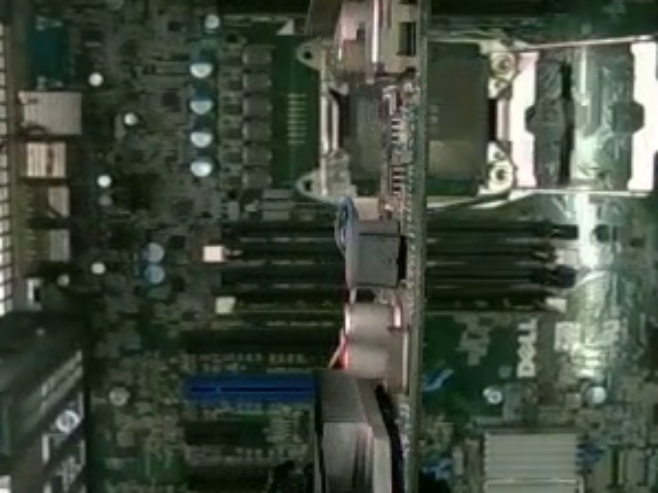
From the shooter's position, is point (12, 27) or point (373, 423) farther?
point (12, 27)

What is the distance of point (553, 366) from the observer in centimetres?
38.4

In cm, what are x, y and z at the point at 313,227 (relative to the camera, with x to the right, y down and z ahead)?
(-0.7, -0.8, 37.3)

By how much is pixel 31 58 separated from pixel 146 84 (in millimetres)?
47

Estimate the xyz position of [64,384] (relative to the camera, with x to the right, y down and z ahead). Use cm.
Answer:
(-10.4, 5.4, 33.9)

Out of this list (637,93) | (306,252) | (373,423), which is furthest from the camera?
(306,252)

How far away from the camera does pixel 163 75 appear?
1.198ft

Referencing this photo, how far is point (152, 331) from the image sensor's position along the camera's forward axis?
0.377 m

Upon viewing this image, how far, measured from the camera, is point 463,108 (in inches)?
14.51

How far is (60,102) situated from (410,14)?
0.235 m

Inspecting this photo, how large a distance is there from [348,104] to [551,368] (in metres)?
0.146

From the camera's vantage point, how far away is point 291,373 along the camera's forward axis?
0.379 metres

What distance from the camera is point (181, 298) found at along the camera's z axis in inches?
14.78

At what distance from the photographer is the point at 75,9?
0.361m

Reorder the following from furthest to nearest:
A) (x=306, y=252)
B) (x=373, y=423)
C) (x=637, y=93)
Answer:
(x=306, y=252)
(x=637, y=93)
(x=373, y=423)

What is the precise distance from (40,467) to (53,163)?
11.6 cm

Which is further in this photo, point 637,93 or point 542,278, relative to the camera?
point 542,278

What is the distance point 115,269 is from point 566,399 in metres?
0.206

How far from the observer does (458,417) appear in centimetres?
38.4

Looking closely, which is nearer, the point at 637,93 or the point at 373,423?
the point at 373,423

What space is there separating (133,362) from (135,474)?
2.00 inches

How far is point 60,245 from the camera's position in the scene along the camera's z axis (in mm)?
356

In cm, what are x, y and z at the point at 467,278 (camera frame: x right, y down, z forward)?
(6.0, 1.4, 37.6)
